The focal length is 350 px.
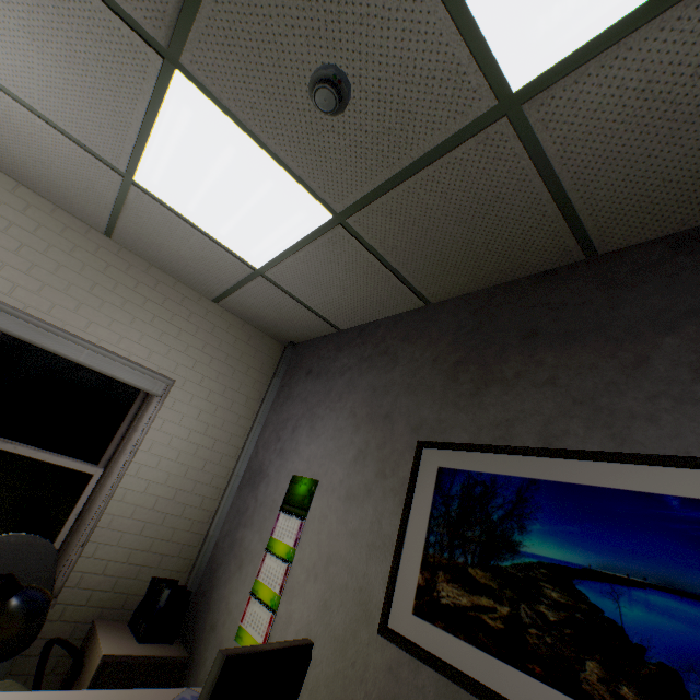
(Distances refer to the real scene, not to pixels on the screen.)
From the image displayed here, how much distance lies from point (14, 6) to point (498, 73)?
2032 millimetres

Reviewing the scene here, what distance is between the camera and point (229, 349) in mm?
3557

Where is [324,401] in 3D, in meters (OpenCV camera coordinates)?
(-0.21, 0.42, 2.85)

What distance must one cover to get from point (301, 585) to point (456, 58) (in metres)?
2.63

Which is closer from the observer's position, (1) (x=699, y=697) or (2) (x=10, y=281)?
(1) (x=699, y=697)

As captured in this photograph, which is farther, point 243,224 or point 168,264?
point 168,264

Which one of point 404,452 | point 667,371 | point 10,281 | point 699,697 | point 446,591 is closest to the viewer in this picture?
point 699,697

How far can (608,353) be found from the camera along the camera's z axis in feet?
4.86

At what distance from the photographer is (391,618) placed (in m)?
1.58

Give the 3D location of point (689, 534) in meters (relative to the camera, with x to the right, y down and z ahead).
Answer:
(1.02, 0.56, 1.06)

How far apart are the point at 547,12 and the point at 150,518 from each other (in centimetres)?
379

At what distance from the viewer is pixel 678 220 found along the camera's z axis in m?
1.48

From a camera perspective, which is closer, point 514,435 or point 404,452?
point 514,435

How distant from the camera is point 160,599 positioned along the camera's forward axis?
2.43 meters

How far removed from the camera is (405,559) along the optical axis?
1.67 meters

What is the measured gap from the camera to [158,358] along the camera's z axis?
3.12 meters

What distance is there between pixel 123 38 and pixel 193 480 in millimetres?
3045

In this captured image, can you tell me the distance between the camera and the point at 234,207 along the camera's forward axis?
2197 mm

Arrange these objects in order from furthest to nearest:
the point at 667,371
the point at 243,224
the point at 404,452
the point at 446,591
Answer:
the point at 243,224
the point at 404,452
the point at 446,591
the point at 667,371

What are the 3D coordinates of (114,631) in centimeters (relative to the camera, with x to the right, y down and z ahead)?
(-159, 190, 236)

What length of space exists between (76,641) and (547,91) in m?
4.20

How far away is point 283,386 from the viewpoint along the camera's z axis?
351 cm

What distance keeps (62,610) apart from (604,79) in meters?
4.19
